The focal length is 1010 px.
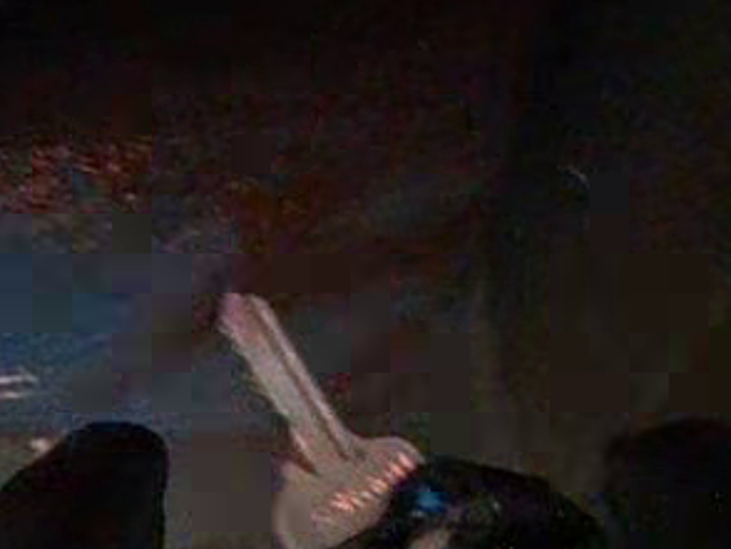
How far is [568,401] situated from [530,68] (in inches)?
2.28

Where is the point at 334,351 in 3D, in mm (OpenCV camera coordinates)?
(-5, 12, 150)

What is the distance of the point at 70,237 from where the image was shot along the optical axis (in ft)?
0.529

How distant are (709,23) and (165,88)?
9.0 centimetres

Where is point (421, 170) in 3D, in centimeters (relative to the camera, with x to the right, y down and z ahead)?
(0.9, -1.6, 16.4)

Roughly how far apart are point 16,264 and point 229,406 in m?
0.044

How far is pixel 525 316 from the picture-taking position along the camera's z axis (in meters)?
0.152

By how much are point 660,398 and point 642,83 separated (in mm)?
53

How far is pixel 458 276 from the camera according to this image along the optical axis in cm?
15.6

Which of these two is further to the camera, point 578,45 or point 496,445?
point 578,45

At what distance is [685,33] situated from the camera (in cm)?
16.9

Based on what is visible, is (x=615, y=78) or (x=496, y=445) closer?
(x=496, y=445)

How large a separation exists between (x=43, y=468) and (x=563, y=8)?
122 millimetres

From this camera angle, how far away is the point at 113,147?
168mm

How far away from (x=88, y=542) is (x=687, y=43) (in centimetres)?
13.0

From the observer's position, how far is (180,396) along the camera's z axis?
148 millimetres

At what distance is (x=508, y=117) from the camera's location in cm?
16.7

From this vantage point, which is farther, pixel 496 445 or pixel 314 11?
pixel 314 11

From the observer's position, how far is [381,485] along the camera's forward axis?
13.7 cm

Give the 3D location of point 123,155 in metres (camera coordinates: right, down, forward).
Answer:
(-0.040, -0.020, 0.167)

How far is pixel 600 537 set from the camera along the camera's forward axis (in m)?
0.130
